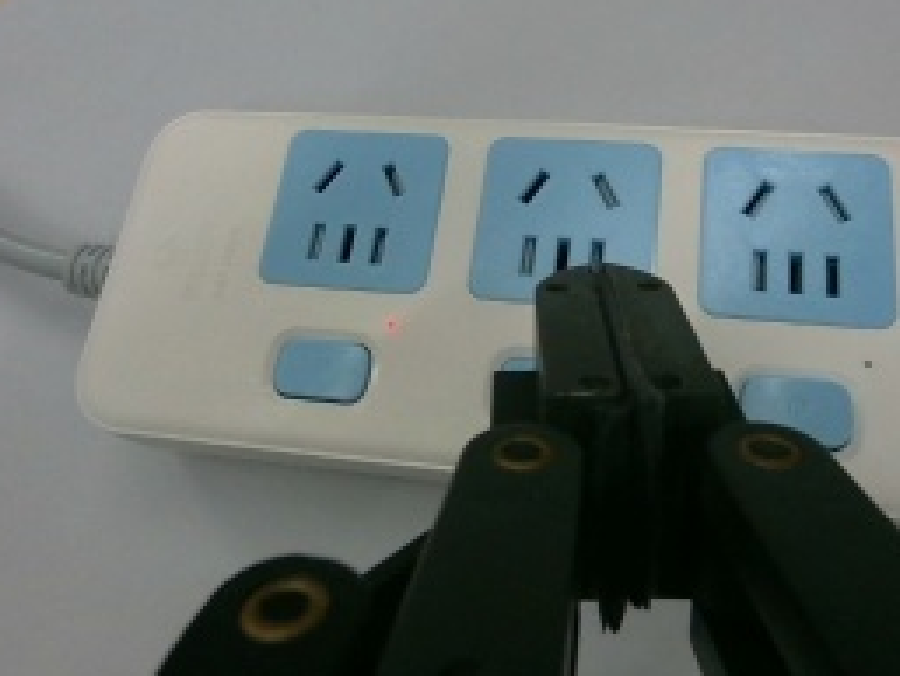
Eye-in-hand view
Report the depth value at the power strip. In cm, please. 14.9
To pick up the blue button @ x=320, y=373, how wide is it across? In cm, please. 1.2
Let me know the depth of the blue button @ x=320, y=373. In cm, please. 14.0
